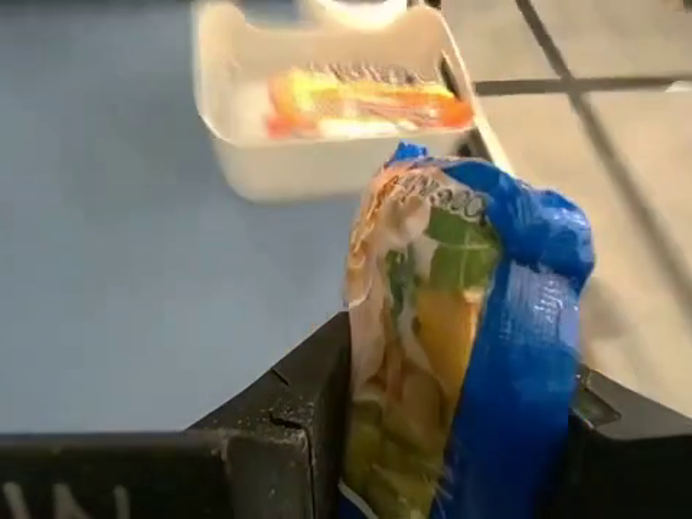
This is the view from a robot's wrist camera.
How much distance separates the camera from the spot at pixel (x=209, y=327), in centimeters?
Around 32.3 centimeters.

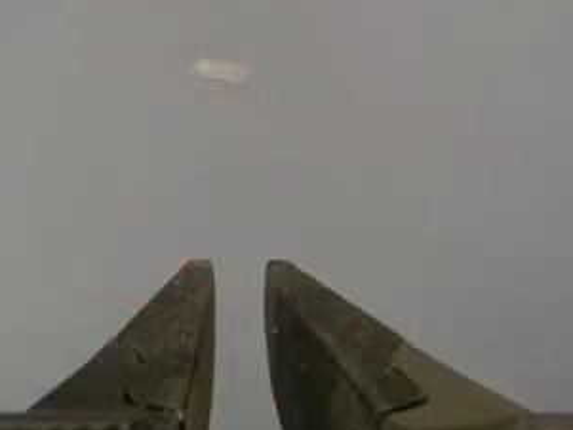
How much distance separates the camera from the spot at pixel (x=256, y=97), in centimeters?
Around 19.5 centimeters.

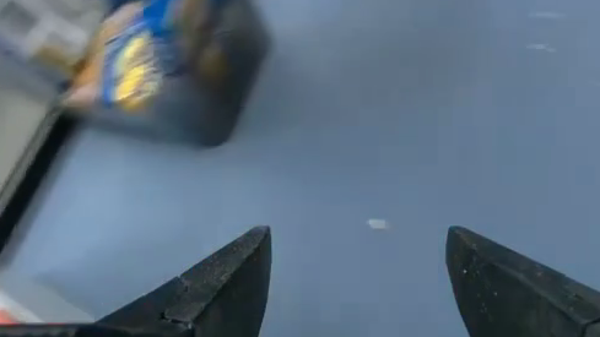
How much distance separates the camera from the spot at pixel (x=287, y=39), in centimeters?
Around 34.5 centimeters.

